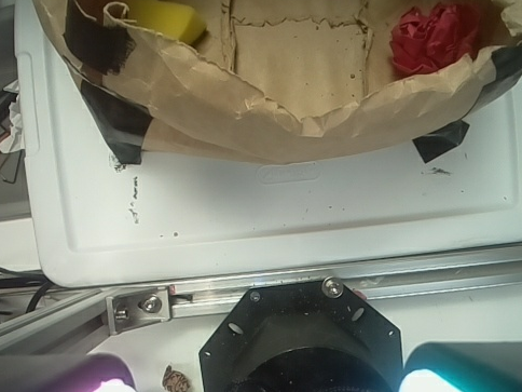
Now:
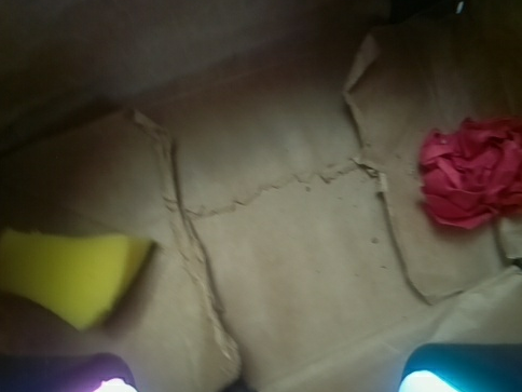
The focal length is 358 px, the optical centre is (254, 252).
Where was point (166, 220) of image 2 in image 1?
[218, 18]
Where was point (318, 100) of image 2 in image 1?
out of view
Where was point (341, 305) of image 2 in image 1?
[313, 106]
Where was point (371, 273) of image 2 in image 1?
[340, 93]
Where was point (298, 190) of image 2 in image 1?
[310, 26]
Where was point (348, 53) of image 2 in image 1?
out of view
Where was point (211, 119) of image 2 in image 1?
out of view
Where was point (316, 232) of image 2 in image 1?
[313, 56]
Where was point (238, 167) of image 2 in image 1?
[276, 0]
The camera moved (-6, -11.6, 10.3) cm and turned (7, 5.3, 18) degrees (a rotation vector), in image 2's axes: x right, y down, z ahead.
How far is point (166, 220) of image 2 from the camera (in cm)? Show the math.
Same point in image 1: (218, 18)
Lens distortion: too large to triangulate
Depth by eye ≈ 19.6 cm
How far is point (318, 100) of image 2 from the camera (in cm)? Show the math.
Same point in image 1: out of view, so can't triangulate
Depth by eye ≈ 20.6 cm
